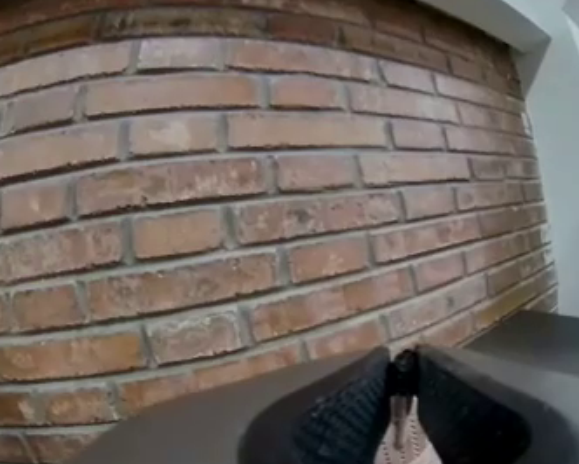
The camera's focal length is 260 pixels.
1. Does pixel <508, 208> lie farther from the camera than pixel <168, 63>? Return a boolean.
true
2. Estimate the distance between the camera and pixel <414, 300>.
365 millimeters
3. Which object, pixel <340, 201> or pixel <490, 185>, has more distance to the camera?
pixel <490, 185>
4. what depth is pixel <489, 234> at
403 millimeters
5. Could you tell me how far apart pixel <499, 28> and pixel <508, 208> really are?
437 millimeters
6. Depth of pixel <499, 28> from the viewer?
370 millimeters
7. What is the distance between pixel <490, 185> and pixel <340, 201>, measured point to point?
335 millimeters
